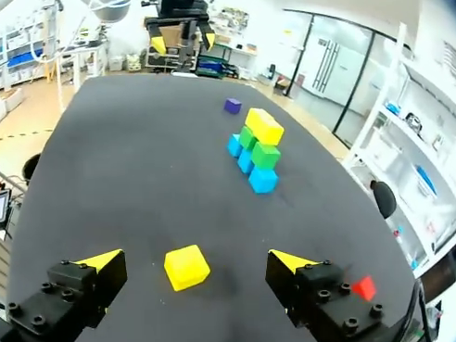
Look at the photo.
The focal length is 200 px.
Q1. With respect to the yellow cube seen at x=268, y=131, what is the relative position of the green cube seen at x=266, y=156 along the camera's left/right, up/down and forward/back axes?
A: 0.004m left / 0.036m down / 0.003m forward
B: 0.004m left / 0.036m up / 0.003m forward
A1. A

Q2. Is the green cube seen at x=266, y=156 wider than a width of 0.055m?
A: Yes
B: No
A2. B

